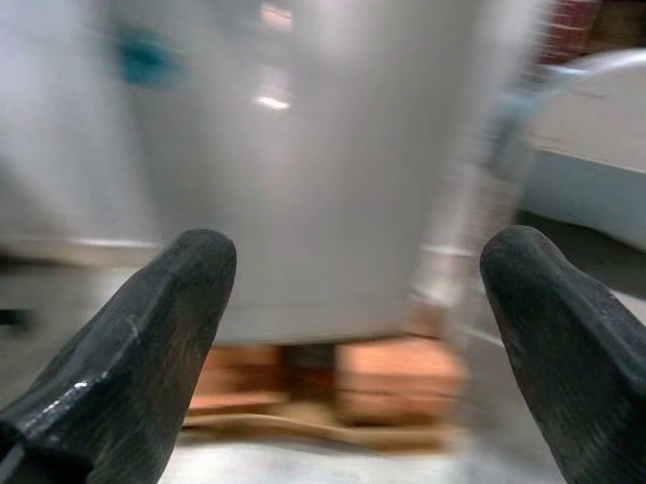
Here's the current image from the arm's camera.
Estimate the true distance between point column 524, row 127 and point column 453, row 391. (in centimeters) approx. 49.8 cm
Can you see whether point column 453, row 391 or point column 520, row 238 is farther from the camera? point column 453, row 391
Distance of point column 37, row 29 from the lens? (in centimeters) approx. 85.4 cm
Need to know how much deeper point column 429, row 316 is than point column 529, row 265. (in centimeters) approx. 72.1 cm
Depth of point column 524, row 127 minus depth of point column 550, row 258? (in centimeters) approx. 52.4 cm
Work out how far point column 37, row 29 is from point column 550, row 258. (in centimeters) approx. 109.1 cm
